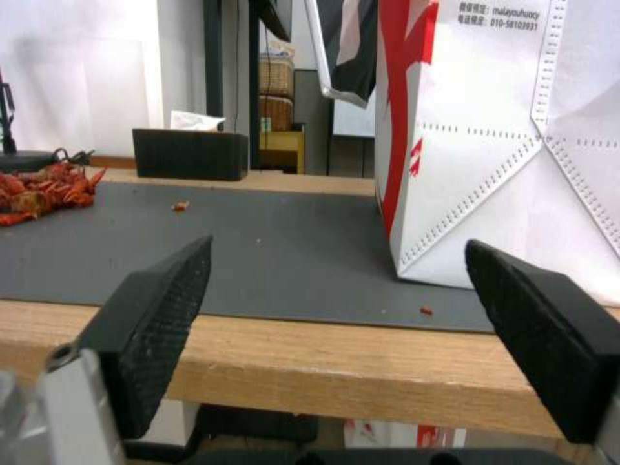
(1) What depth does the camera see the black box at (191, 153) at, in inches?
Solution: The camera is 27.7 in from the black box at (191, 153).
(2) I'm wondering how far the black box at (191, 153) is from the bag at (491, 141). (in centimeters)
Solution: Just about 61.4 cm.
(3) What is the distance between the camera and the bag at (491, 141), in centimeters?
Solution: I'd estimate 26.5 cm.
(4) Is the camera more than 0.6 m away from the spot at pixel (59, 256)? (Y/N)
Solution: N
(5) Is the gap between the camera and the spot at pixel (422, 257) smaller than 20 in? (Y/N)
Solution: Y
